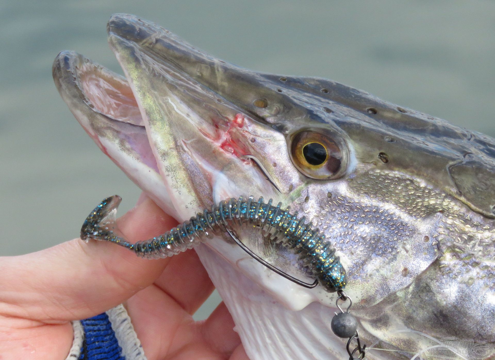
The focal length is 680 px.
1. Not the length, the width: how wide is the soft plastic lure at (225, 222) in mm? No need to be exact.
I'd say 14 millimetres.
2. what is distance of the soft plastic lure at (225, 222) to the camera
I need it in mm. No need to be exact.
Its depth is about 223 millimetres.
